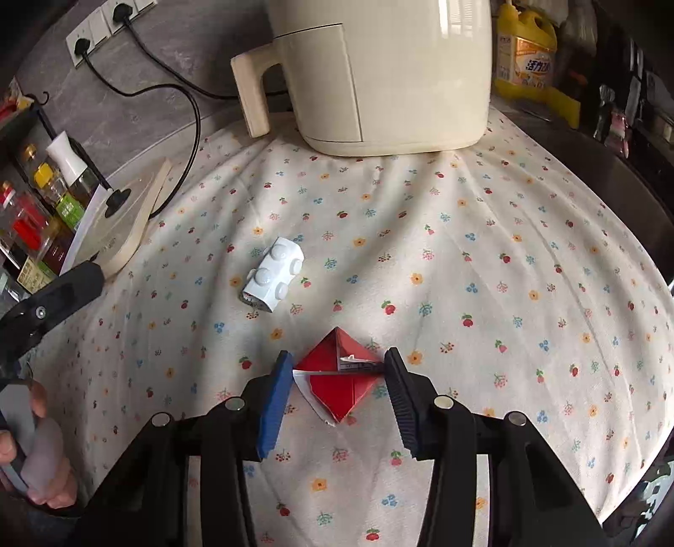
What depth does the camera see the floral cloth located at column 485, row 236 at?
15.5 cm
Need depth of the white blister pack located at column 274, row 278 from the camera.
14.0 cm
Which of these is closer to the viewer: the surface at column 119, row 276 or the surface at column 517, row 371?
The surface at column 517, row 371
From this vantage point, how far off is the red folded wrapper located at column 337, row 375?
11.8 cm
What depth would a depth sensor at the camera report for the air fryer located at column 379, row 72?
14.1 cm
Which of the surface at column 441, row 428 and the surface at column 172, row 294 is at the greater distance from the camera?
The surface at column 172, row 294
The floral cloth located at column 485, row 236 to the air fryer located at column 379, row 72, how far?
14.5 cm
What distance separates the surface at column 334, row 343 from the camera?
12.5 cm
